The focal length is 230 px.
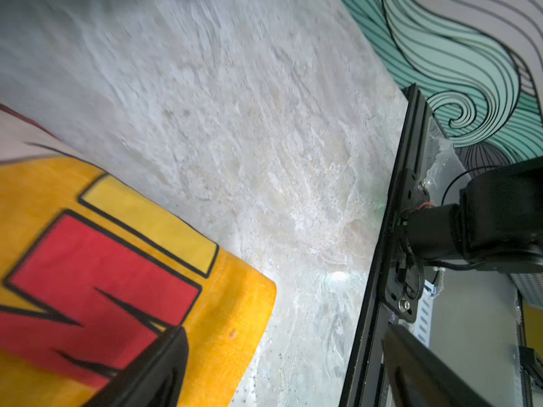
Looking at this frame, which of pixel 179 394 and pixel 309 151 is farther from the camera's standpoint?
pixel 309 151

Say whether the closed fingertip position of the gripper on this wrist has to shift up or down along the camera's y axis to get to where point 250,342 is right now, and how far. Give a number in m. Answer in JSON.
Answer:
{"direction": "down", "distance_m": 0.031}

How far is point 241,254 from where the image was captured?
0.600ft

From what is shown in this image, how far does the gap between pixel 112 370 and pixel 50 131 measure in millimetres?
126

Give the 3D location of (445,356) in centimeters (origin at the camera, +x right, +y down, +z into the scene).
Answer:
(24.6, 20.3, 30.4)

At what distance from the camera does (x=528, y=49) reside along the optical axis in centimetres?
32.1

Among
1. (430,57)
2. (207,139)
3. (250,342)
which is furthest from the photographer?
(430,57)

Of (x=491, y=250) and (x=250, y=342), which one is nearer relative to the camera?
(x=250, y=342)

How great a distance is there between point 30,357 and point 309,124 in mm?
256

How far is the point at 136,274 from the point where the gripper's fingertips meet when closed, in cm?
7.9

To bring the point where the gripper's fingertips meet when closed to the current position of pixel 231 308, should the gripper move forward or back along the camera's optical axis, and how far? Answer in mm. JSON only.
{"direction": "forward", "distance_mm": 45}

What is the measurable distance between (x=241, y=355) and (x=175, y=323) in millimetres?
45

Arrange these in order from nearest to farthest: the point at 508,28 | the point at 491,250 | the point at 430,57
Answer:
the point at 491,250 < the point at 508,28 < the point at 430,57

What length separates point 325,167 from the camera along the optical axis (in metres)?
0.256

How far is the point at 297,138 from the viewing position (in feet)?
0.794

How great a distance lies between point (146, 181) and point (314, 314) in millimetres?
172

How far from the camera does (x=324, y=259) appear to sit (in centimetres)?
22.8

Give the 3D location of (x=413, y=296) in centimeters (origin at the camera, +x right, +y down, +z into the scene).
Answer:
(17.4, 10.6, 26.6)

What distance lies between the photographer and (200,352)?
0.416 ft

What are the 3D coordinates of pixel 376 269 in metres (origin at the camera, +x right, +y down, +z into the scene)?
(0.125, 0.073, 0.263)

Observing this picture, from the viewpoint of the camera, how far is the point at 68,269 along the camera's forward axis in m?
0.107

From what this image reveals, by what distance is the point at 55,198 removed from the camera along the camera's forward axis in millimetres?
109

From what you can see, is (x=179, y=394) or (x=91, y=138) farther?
(x=91, y=138)

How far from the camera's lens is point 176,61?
0.620ft

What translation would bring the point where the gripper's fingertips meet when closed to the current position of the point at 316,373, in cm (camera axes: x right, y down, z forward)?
(3.3, 8.8, 10.1)

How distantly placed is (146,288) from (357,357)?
0.209 meters

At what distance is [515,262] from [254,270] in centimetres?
24.6
